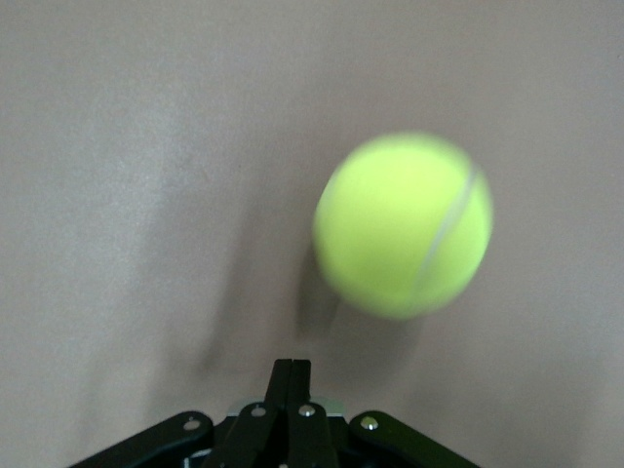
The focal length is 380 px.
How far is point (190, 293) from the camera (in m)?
0.16
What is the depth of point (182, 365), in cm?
15.9
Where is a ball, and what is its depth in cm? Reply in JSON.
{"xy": [404, 225], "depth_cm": 12.3}
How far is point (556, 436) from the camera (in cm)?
20.1
